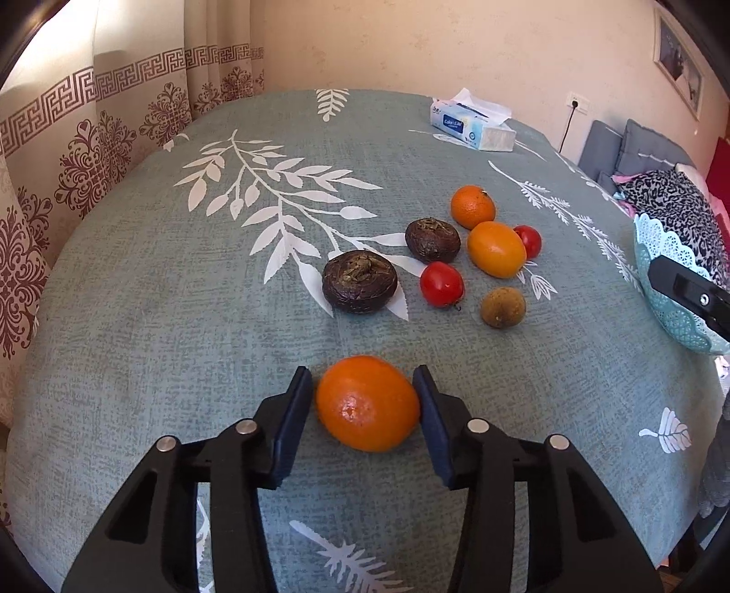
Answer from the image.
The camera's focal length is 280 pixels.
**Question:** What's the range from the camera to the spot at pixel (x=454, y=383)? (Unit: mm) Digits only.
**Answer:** 132

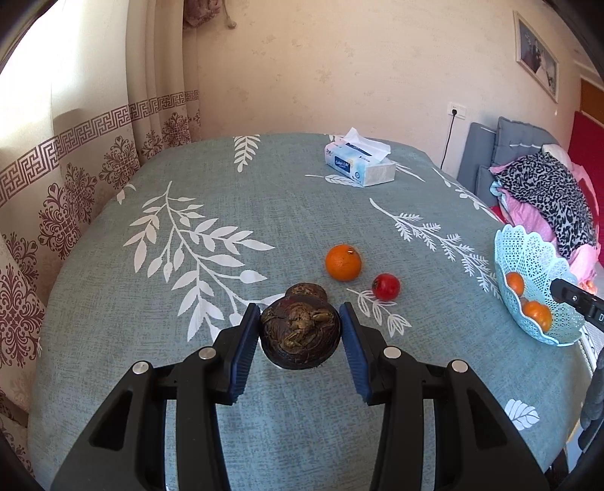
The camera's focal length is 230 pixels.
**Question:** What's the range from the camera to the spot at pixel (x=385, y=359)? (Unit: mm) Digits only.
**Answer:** 69

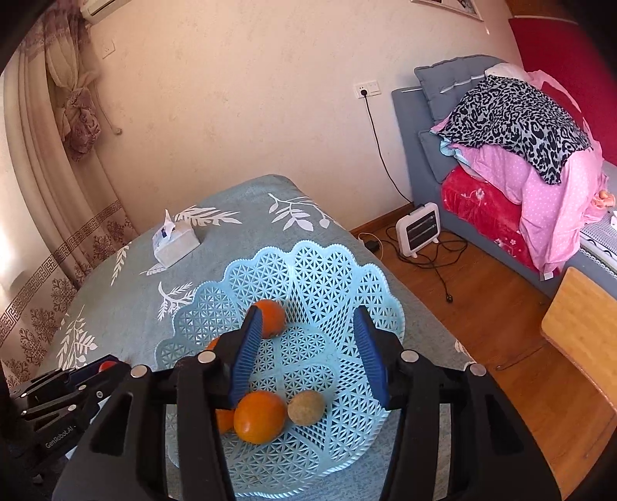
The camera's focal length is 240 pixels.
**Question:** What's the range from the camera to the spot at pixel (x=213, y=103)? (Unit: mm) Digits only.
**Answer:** 957

